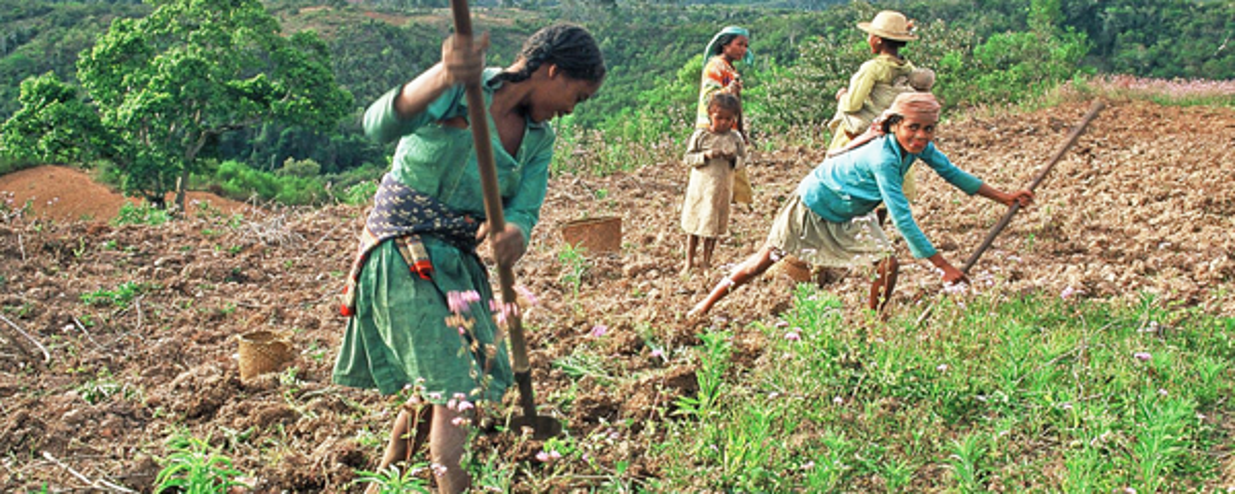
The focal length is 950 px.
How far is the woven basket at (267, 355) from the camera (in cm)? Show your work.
Edge pixels: (236, 354), (292, 354)
Real span ~ 24.7 cm
Span in the image = 292 - 236 = 56 px
Depth = focal length * real span / span in the image = 950 * 24.7 / 56 = 419.0 cm
